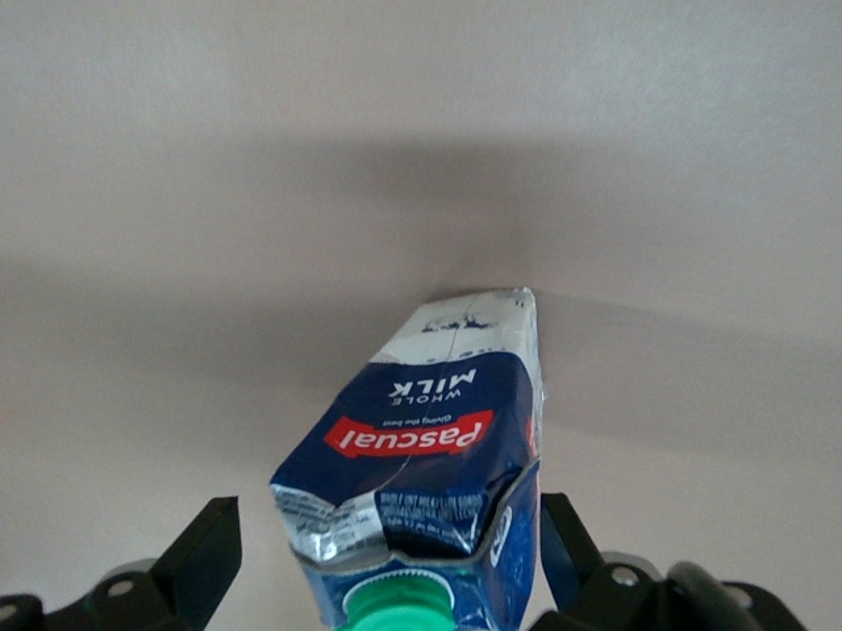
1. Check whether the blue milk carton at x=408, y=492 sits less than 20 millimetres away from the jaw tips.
nope
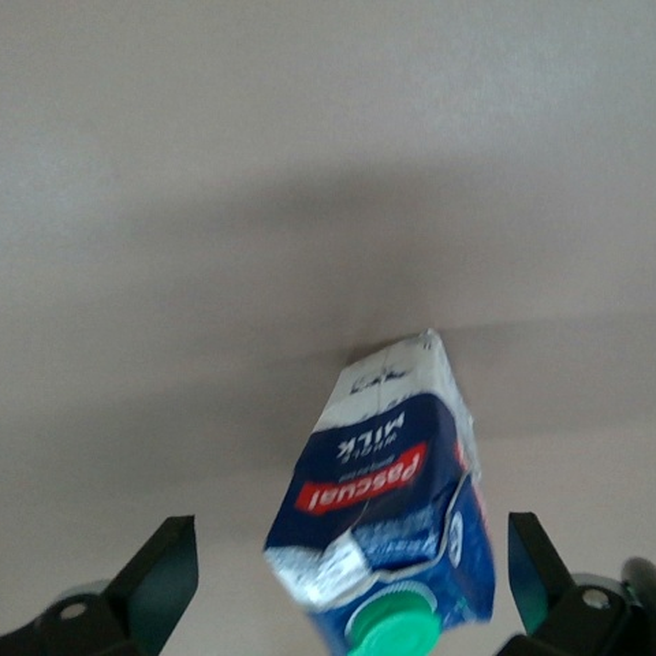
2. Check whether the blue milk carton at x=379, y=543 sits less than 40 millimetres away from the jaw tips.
yep
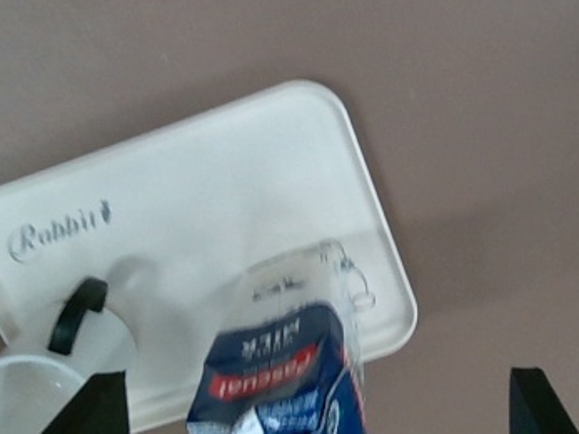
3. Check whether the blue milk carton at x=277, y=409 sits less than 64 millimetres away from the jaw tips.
nope
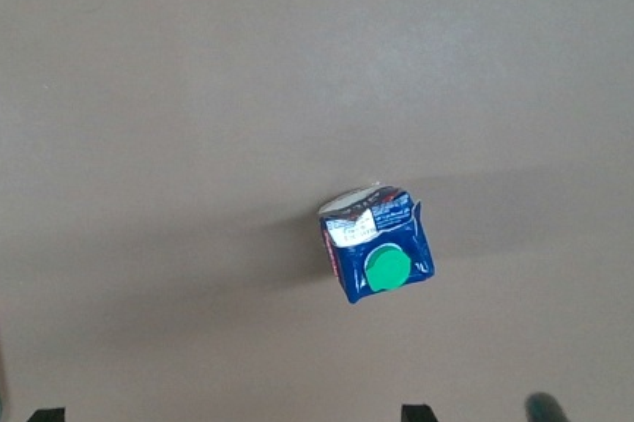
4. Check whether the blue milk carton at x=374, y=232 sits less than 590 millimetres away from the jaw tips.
yep
